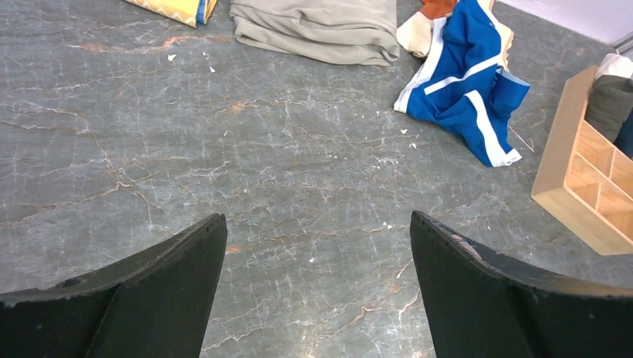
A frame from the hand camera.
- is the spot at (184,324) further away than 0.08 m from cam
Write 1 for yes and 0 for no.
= 1
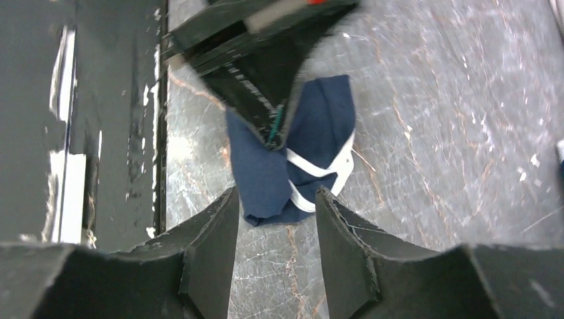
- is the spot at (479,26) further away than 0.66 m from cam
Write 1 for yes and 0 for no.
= 0
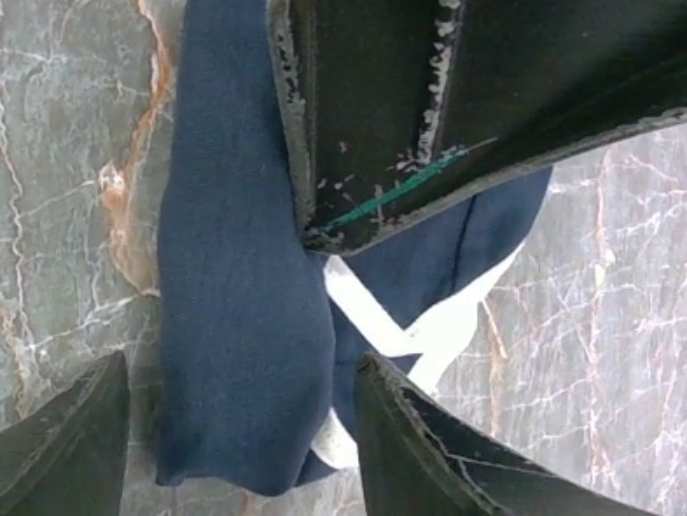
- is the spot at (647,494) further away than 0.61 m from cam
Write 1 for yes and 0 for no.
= 0
